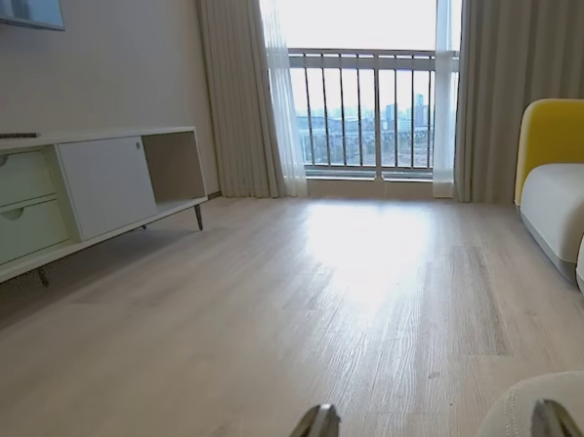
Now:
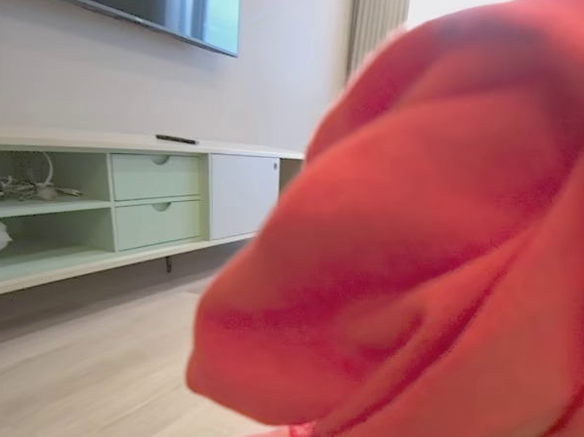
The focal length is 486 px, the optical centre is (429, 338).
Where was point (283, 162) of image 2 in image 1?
[146, 139]
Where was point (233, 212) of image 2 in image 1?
[101, 205]
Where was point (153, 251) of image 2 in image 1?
[17, 266]
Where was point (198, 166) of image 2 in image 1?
[45, 161]
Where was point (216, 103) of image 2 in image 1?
[57, 87]
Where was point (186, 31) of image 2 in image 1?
[4, 10]
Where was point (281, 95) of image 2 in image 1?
[134, 65]
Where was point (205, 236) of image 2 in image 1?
[75, 238]
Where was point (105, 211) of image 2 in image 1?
out of view
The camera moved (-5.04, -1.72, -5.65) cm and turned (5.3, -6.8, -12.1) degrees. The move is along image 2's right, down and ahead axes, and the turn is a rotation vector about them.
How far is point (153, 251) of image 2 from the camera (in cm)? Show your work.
In image 1: (17, 266)
Lens distortion: too large to triangulate
Estimated depth ≈ 156.0 cm
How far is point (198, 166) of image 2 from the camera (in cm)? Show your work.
In image 1: (45, 161)
Lens distortion: too large to triangulate
Estimated depth ≈ 168.4 cm
